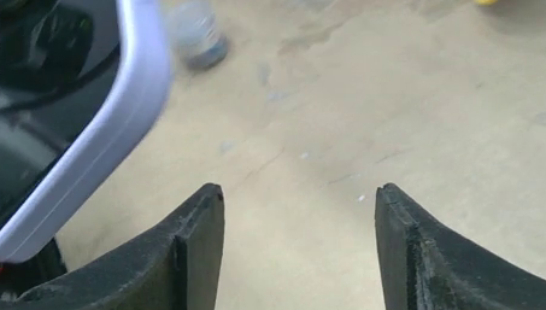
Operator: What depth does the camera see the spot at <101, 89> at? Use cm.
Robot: 11.4 centimeters
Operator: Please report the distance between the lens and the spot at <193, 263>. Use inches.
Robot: 4.3 inches
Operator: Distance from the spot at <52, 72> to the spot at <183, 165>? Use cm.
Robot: 36.3 centimeters
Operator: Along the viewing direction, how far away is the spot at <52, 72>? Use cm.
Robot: 14.1 centimeters
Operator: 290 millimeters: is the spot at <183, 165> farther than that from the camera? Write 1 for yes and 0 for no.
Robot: 1
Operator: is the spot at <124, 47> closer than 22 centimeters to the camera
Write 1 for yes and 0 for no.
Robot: 1
